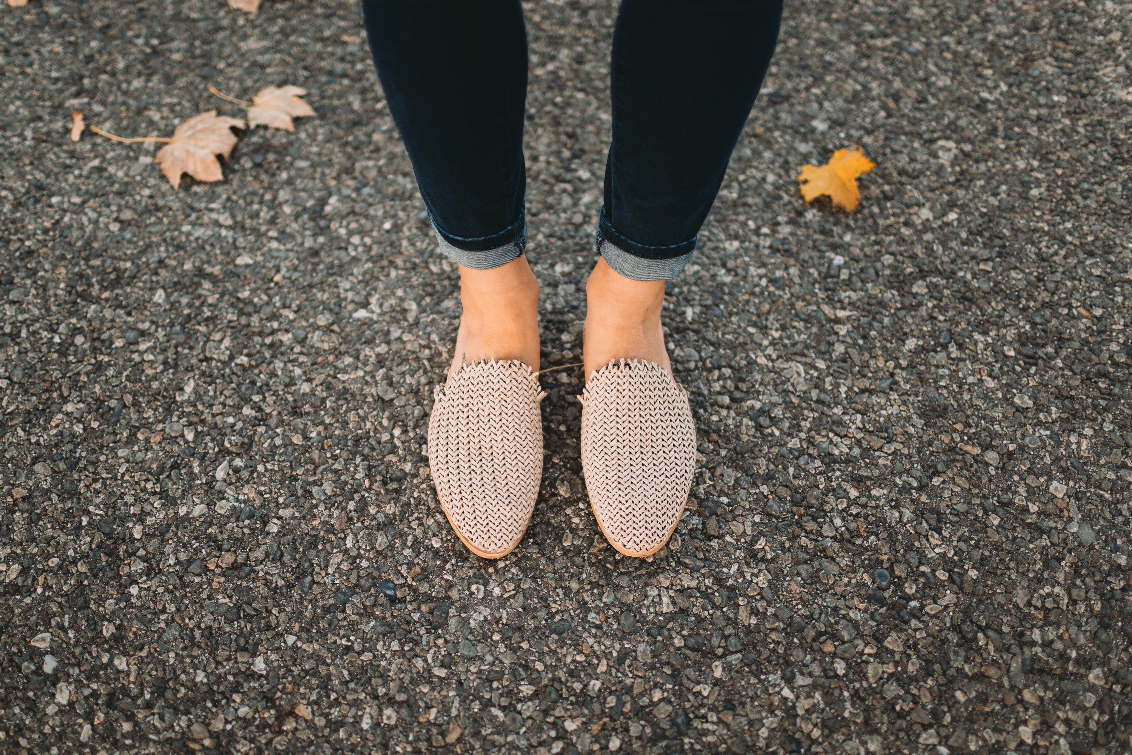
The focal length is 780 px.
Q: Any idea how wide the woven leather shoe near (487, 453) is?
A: 9.7 cm
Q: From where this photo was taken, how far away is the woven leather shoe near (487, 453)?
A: 68.4 cm
